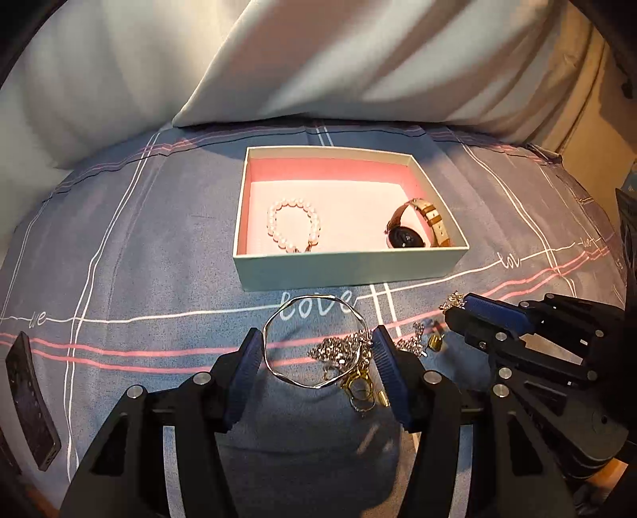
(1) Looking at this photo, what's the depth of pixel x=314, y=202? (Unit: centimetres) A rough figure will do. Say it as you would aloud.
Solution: Twenty-seven centimetres
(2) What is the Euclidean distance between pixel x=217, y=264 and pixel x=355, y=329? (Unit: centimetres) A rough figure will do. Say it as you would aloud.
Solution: Thirteen centimetres
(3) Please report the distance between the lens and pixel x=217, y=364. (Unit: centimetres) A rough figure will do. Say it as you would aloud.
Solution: Nine centimetres
